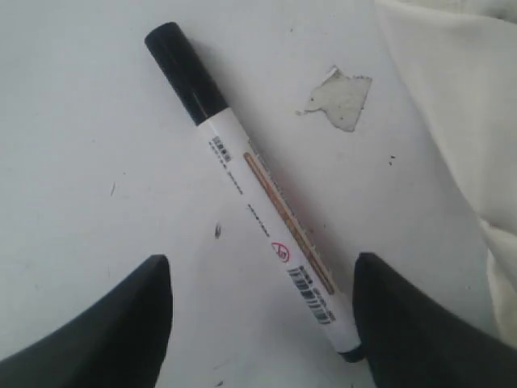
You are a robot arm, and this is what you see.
<question>Distance between end-effector fingertips and the white marker at (x=257, y=193) in millimetres?</question>
<answer>around 30 millimetres</answer>
